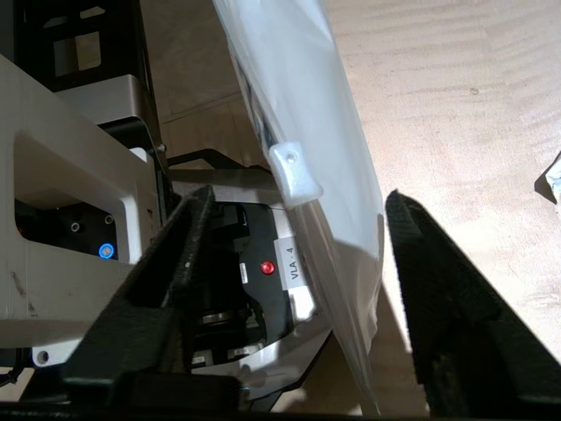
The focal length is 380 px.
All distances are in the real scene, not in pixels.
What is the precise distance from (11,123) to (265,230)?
593 mm

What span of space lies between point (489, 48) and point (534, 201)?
0.341 feet

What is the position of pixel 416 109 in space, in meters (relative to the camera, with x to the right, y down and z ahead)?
(0.088, -0.066, 0.247)

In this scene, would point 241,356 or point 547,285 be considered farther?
point 241,356

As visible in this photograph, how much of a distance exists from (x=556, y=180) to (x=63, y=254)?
0.283 m

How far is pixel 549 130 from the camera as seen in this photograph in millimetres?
231

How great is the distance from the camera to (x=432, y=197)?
23.3cm

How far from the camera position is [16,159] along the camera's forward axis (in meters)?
0.218

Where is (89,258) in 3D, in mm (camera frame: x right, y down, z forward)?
(-124, 31, 242)

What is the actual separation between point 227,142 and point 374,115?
89.4 cm

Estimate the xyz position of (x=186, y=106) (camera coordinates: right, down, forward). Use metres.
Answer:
(-0.291, -0.323, 1.163)

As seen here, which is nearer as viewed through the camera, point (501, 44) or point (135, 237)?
point (501, 44)

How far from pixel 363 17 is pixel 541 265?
0.197m

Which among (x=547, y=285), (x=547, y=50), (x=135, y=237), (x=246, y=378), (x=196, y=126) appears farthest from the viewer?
(x=196, y=126)

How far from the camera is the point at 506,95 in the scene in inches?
9.43

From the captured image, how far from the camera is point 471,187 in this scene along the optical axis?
0.230m

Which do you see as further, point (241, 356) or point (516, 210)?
point (241, 356)

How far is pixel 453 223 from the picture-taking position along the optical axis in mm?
227

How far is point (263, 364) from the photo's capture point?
2.314 ft

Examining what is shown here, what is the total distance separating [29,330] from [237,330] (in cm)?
62.2

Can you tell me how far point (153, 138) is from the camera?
408mm

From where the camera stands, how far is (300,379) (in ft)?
2.307

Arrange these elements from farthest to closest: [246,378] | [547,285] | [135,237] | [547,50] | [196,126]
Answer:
1. [196,126]
2. [246,378]
3. [135,237]
4. [547,50]
5. [547,285]
